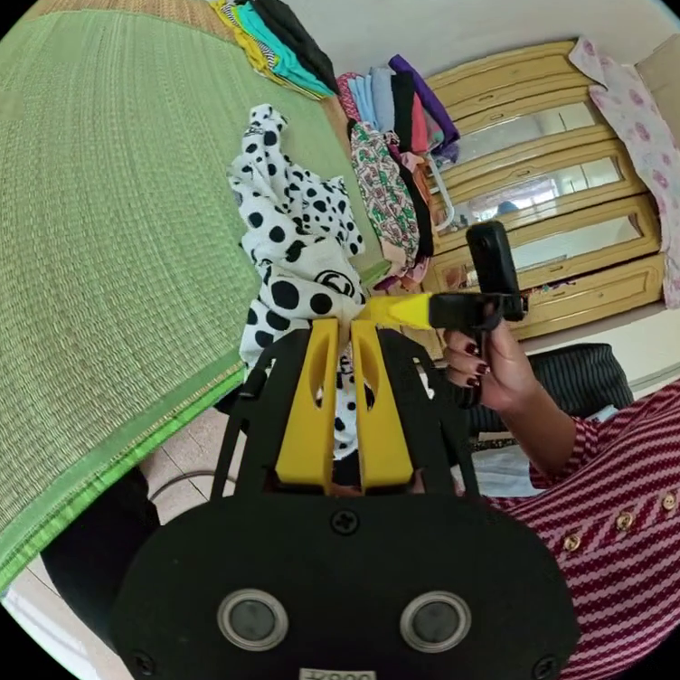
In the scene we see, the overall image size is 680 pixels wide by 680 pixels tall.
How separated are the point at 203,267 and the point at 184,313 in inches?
2.52

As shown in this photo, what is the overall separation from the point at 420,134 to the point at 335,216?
0.952m

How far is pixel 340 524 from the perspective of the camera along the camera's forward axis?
0.050 meters

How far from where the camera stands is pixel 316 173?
0.531 m

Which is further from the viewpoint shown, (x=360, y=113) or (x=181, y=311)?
(x=360, y=113)

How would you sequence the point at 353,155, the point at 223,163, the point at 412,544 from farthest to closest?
the point at 353,155, the point at 223,163, the point at 412,544

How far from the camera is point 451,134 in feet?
3.051

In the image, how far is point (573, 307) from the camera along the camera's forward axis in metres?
1.255

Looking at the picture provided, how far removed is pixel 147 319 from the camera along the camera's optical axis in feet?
0.653

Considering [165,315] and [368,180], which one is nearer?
[165,315]

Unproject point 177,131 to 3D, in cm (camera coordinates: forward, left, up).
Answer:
(24.5, 24.0, 29.9)

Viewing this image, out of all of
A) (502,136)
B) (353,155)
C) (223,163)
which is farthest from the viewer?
(502,136)

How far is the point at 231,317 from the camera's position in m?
0.276

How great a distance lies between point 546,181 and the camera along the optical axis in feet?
3.440

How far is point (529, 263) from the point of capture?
1.292 metres

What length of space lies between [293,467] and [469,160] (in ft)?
5.898

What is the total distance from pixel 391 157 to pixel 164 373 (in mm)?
1079

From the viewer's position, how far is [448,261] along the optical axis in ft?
5.126

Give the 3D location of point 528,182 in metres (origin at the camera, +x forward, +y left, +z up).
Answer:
(1.108, -1.163, 0.963)

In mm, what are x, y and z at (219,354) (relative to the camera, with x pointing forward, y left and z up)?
(254, 129, -16)

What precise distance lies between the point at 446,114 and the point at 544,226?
922mm

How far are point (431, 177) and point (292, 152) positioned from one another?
1.130 m

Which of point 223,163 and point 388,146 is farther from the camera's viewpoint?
point 388,146
